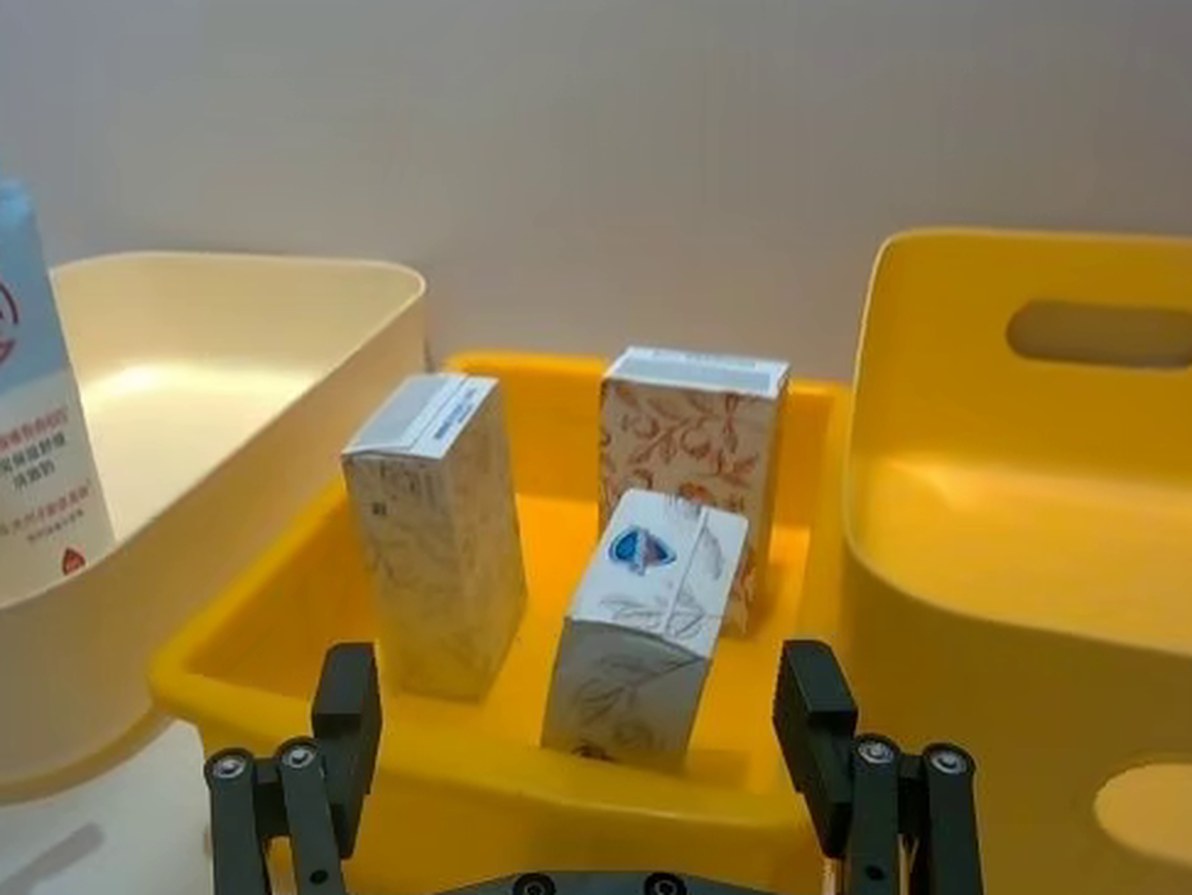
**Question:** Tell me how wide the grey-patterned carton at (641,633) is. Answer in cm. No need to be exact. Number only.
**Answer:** 3

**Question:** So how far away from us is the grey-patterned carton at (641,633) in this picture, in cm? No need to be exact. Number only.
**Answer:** 21

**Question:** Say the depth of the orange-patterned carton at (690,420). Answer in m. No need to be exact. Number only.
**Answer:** 0.33

